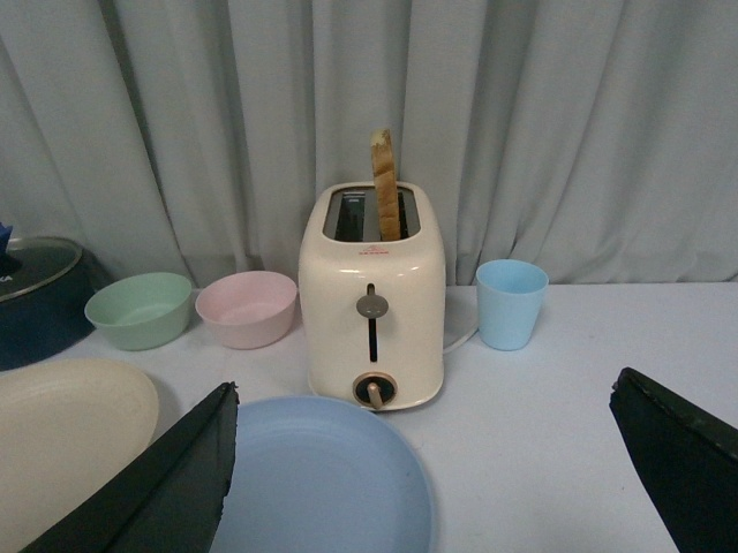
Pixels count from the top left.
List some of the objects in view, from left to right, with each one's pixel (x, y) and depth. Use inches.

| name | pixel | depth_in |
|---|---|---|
| dark blue pot | [45, 287] | 19.3 |
| beige plate | [68, 426] | 16.6 |
| green bowl | [148, 310] | 23.0 |
| pink bowl | [253, 309] | 23.1 |
| blue plate | [311, 474] | 14.8 |
| cream toaster | [373, 309] | 13.6 |
| bread slice | [382, 153] | 15.8 |
| blue cup | [510, 292] | 20.7 |
| gray curtain | [580, 141] | 19.5 |

